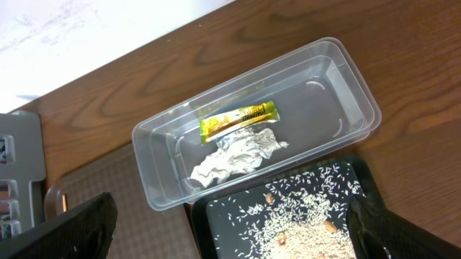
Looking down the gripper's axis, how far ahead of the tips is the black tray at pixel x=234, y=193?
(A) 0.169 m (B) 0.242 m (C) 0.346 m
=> B
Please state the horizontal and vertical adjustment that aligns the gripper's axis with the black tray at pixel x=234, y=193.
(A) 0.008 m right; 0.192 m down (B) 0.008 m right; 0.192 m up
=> A
